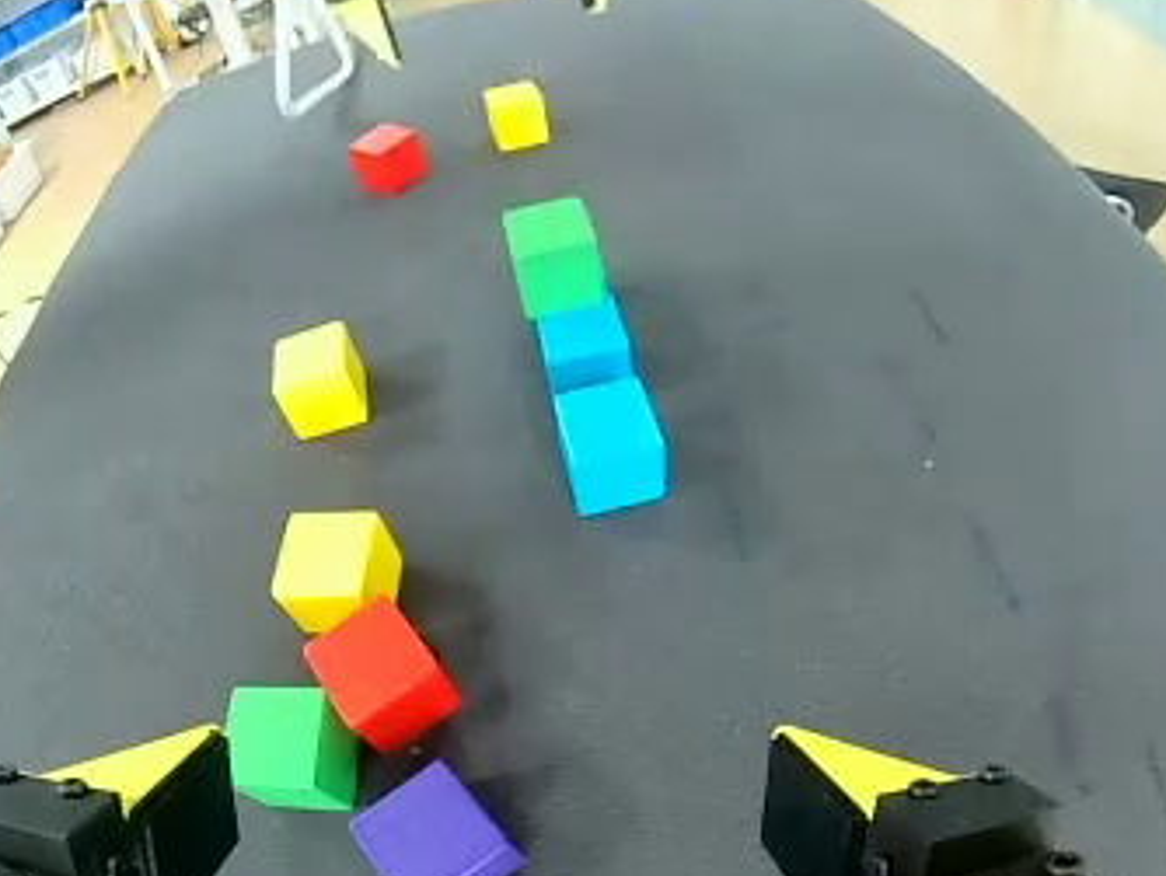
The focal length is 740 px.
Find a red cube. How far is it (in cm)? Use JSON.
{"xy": [382, 678], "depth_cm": 19.2}
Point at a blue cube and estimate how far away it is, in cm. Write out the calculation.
Pixel: (609, 420)
Opposite edges: (597, 384), (628, 505)
Apparent size = √((628 − 597)² + (505 − 384)²) = 125 px
True size ≈ 4.1 cm
Distance from the camera = focal length × true size / apparent size = 740 × 4.1 / 125 = 24.3 cm
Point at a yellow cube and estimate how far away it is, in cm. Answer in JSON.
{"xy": [319, 385], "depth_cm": 27.2}
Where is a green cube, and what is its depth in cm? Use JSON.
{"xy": [288, 741], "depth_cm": 18.4}
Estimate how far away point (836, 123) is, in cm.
37.9
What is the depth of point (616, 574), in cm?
23.3
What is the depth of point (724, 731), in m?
0.197
